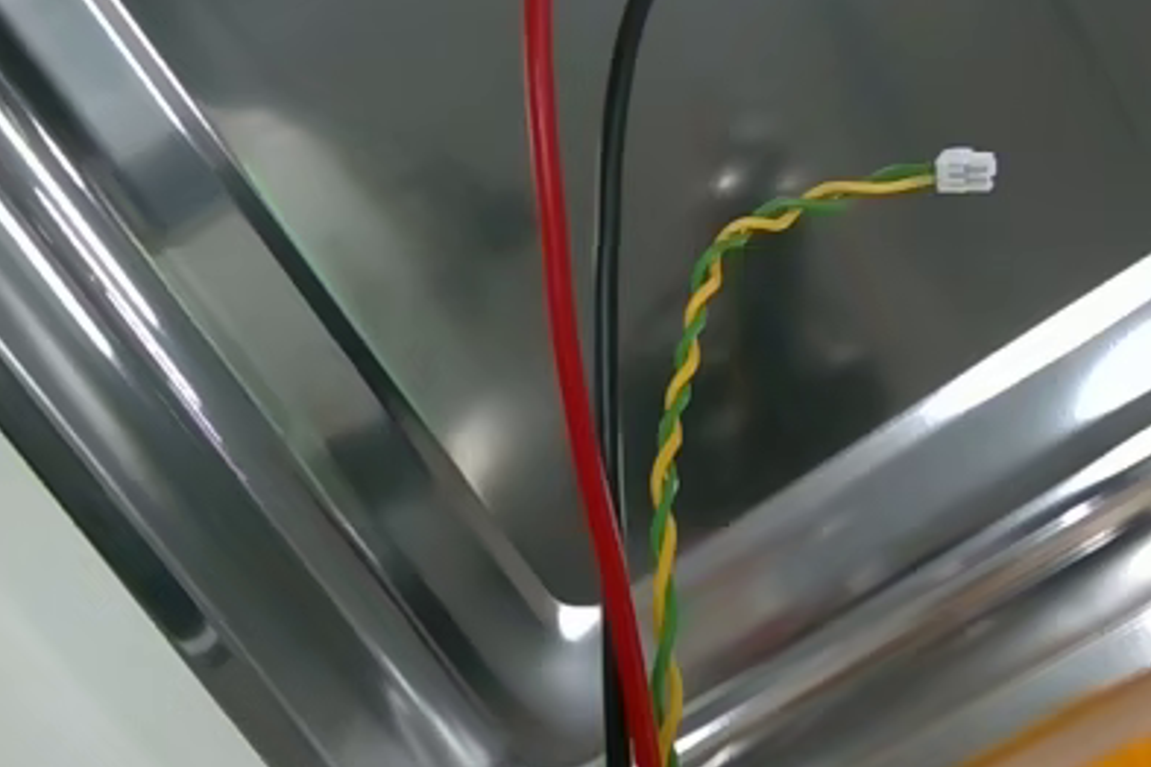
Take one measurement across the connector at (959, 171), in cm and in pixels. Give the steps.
Physical size ≈ 1.1 cm
Opposite edges: (935, 171), (997, 171)
Apparent size = 997 - 935 = 62 px
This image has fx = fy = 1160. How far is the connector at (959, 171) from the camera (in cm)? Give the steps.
Depth = focal length · physical size / apparent size = 1160 · 1.1 / 62 = 20.6 cm
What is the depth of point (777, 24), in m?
0.208
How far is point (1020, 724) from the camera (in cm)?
21.0
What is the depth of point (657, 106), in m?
0.213
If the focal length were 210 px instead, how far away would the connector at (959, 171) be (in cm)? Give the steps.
Depth = focal length · physical size / apparent size = 210 · 1.1 / 62 = 3.7 cm
